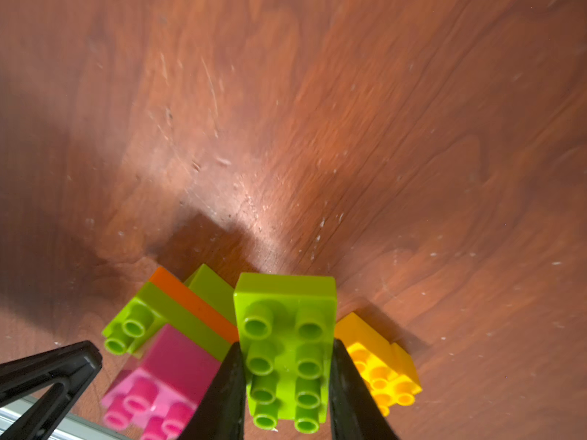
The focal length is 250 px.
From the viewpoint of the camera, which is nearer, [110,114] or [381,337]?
[110,114]

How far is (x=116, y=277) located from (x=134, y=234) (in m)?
0.034

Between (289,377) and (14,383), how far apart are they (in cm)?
12.3

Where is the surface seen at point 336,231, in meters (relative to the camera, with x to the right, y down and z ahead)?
(0.021, 0.005, 0.121)

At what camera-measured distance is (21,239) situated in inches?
5.53

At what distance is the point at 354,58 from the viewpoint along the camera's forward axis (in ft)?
0.298

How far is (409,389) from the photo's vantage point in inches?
5.21

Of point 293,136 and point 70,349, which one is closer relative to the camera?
point 293,136

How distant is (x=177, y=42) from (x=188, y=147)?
0.037 m

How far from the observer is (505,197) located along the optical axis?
0.108 metres

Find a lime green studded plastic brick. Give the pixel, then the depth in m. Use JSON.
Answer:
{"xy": [285, 365], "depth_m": 0.083}

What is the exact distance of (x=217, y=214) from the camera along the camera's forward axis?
0.402 ft

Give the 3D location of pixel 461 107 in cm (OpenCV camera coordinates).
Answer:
(6.5, -4.0, 9.5)

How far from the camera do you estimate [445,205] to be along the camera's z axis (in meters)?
0.111

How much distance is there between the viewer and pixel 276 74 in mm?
95

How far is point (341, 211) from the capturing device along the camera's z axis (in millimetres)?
117

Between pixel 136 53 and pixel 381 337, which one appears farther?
pixel 381 337

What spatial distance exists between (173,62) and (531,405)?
10.76 inches
